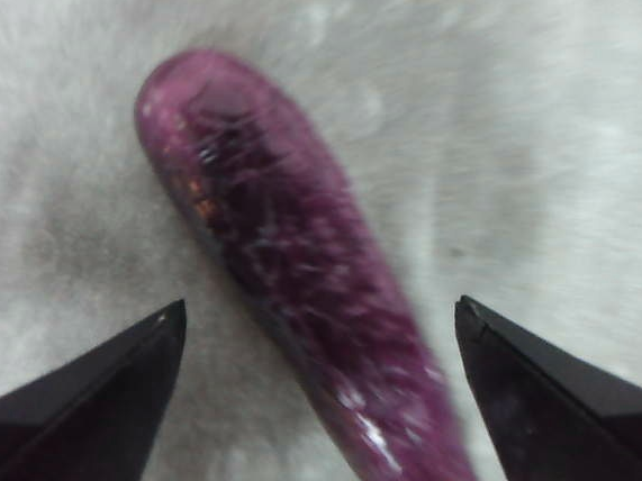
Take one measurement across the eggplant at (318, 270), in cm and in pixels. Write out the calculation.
Actual size: about 3.8 cm
Edge pixels: (254, 314), (371, 236)
Size in the image = sqrt((371 - 254)^2 + (314 - 236)^2) = 141 px
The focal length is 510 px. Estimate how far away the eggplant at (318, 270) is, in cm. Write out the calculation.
Distance = focal length * actual size / size in the image = 510 * 3.8 / 141 = 13.7 cm
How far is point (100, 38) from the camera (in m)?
0.16
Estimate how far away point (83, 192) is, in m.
0.15
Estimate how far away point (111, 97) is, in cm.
15.5
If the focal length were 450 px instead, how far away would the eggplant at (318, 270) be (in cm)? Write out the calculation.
Distance = focal length * actual size / size in the image = 450 * 3.8 / 141 = 12.1 cm
